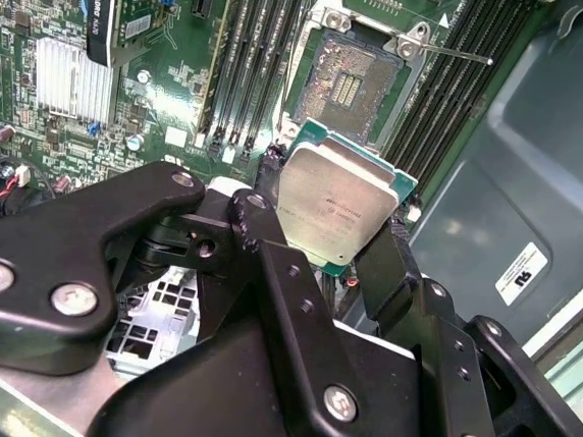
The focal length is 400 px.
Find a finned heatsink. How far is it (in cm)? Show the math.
Pixel: (73, 86)
Endpoints: (37, 73), (111, 87)
Span in pixels = √((111 - 37)² + (87 - 73)²) = 75 px
Physical span ≈ 4.3 cm
Distance = focal length × physical span / span in pixels = 400 × 4.3 / 75 = 22.9 cm
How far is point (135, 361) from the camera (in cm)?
28.3
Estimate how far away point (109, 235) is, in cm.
7.6
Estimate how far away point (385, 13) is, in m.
0.229
